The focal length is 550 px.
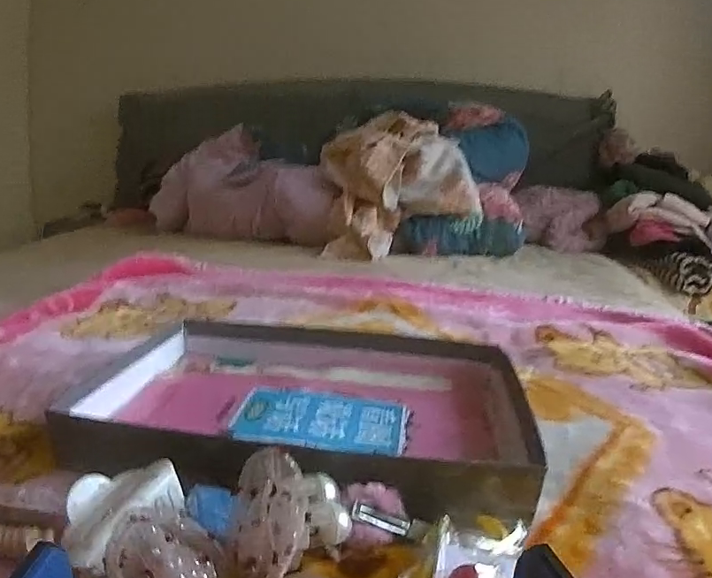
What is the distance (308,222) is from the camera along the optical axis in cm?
141.0

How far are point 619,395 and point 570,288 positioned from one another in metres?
0.635

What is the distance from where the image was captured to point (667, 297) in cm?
144.3

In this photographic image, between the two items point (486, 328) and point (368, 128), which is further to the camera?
point (368, 128)

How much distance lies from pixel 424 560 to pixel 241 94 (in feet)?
7.651

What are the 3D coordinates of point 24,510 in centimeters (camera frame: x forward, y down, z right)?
(21.5, 10.4, -16.3)

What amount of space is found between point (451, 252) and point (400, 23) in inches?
57.20

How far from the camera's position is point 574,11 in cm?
210.1

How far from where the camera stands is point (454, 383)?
18.80 inches

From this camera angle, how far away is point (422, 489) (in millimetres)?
269

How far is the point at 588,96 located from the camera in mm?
2161

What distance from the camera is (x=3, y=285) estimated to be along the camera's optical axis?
0.969 meters

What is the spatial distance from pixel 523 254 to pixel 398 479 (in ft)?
4.324

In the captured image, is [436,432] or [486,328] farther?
[486,328]

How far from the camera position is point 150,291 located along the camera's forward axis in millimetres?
777

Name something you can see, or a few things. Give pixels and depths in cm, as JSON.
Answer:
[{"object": "box", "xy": [88, 436], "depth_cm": 28.9}]

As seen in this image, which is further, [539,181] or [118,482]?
[539,181]

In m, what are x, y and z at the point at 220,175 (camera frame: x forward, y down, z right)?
(1.666, -0.371, -0.417)
